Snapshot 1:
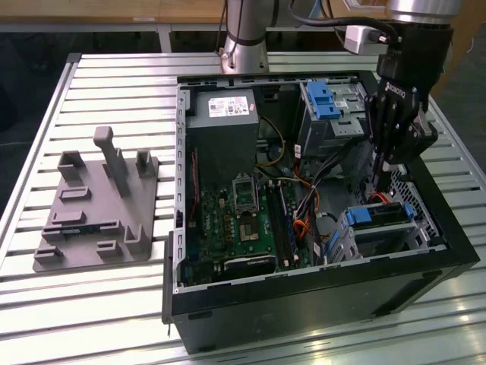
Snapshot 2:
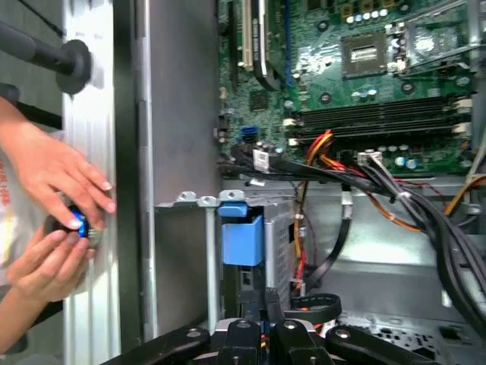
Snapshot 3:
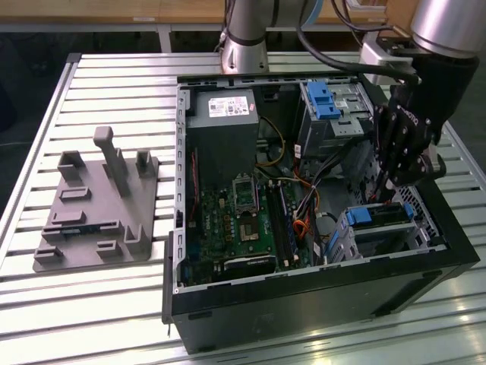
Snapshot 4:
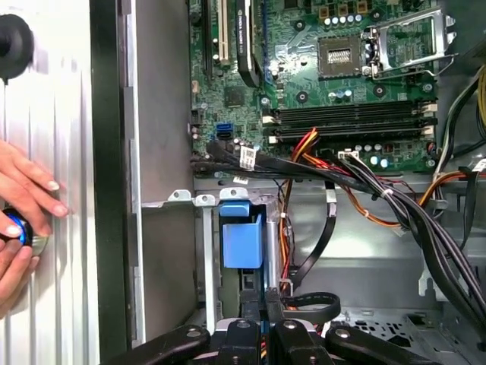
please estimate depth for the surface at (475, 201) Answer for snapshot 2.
The depth is 24.0 cm.
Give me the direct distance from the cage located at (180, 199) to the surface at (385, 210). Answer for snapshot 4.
About 22.1 cm.
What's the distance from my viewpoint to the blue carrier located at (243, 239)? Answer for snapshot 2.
19.0 cm from the camera.
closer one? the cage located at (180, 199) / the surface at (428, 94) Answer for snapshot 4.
The cage located at (180, 199) is the nearer one.
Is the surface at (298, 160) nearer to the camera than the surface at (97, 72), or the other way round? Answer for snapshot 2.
I'd say the surface at (298, 160).
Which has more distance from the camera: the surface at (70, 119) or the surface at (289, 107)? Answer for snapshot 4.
My answer is the surface at (70, 119).
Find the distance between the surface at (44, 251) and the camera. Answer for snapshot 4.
38.9 cm.
